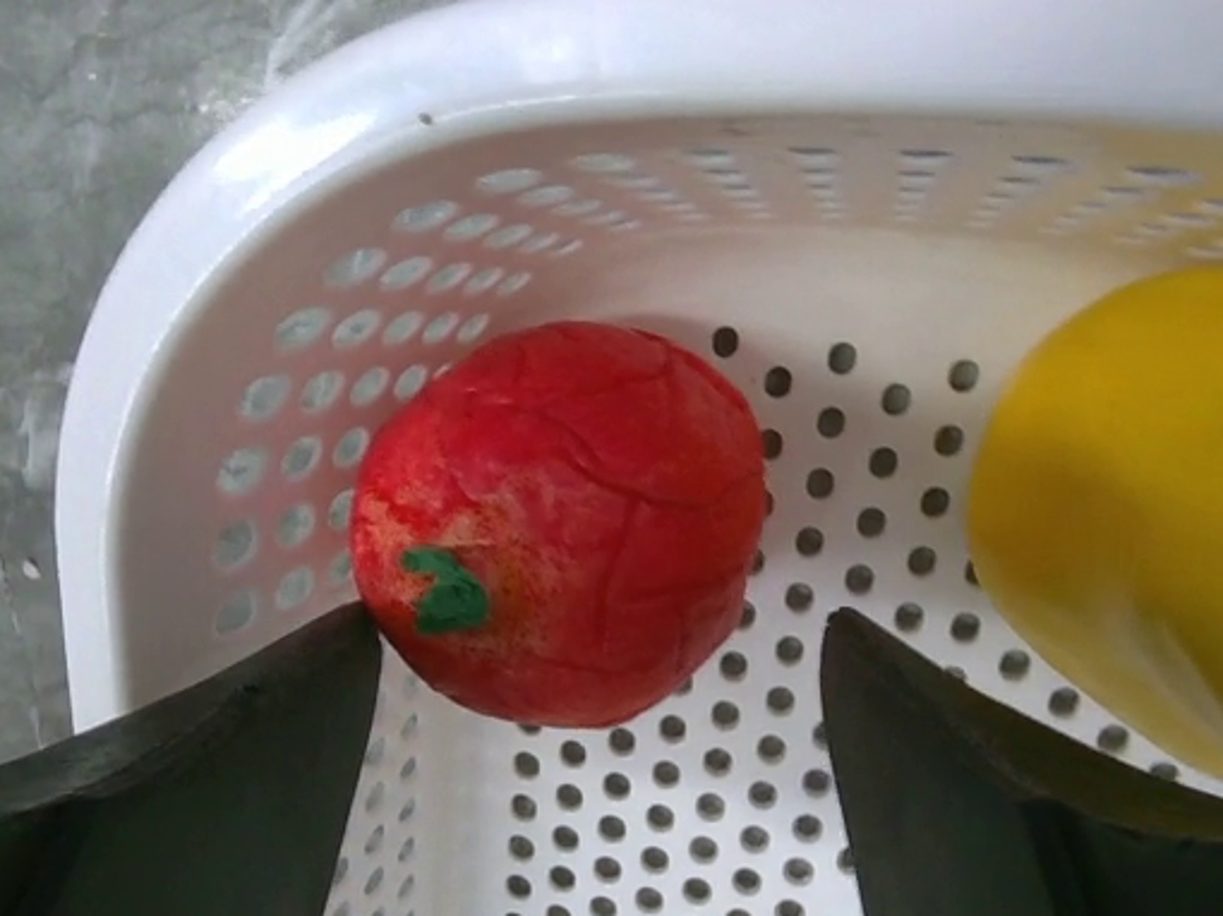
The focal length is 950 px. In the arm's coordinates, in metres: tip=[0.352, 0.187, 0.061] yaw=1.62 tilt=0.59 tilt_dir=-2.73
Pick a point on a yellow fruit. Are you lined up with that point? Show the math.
Yellow fruit: pixel (1176, 473)
Going straight down, the gripper lands at: (594, 627)
Gap right in the image ≈ 0.075 m
Gap up in the image ≈ 0.034 m
Image right, in the arm's axes = (cos(yaw), sin(yaw)) = (cos(1.62), sin(1.62)) = (-0.049, 0.999)
Image up, in the arm's axes = (-sin(yaw), cos(yaw)) = (-0.999, -0.049)
Move = gap right × image right + gap up × image up = 0.075 × (-0.049, 0.999) + 0.034 × (-0.999, -0.049) = (-0.038, 0.073) m
Goal = tip + move = (0.352, 0.187) + (-0.038, 0.073) = (0.314, 0.260) m
Length of the move = √((-0.038)² + 0.073²) = 0.082 m
Lined up (within 0.02 m)? 0.082 ≥ 0.02, so no
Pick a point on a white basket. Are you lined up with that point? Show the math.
White basket: pixel (845, 178)
Going straight down, the gripper lands at: (594, 627)
Gap right in the image ≈ 0.035 m
Gap up in the image ≈ 0.066 m
Image right, in the arm's axes = (cos(yaw), sin(yaw)) = (cos(1.62), sin(1.62)) = (-0.049, 0.999)
Image up, in the arm's axes = (-sin(yaw), cos(yaw)) = (-0.999, -0.049)
Move = gap right × image right + gap up × image up = 0.035 × (-0.049, 0.999) + 0.066 × (-0.999, -0.049) = (-0.068, 0.032) m
Goal = tip + move = (0.352, 0.187) + (-0.068, 0.032) = (0.284, 0.219) m
Length of the move = √((-0.068)² + 0.032²) = 0.075 m
Lined up (within 0.02 m)? 0.075 ≥ 0.02, so no
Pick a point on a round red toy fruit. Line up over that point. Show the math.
Round red toy fruit: pixel (557, 509)
Going straight down, the gripper lands at: (594, 627)
Gap right in the image ≈ 0.001 m
Gap up in the image ≈ 0.026 m
Image right, in the arm's axes = (cos(yaw), sin(yaw)) = (cos(1.62), sin(1.62)) = (-0.049, 0.999)
Image up, in the arm's axes = (-sin(yaw), cos(yaw)) = (-0.999, -0.049)
Move = gap right × image right + gap up × image up = 0.001 × (-0.049, 0.999) + 0.026 × (-0.999, -0.049) = (-0.026, 0.000) m
Goal = tip + move = (0.352, 0.187) + (-0.026, 0.000) = (0.326, 0.187) m
Length of the move = √((-0.026)² + 0.000²) = 0.026 m
Already lined up (within 0.02 m)? 0.026 ≥ 0.02, so no
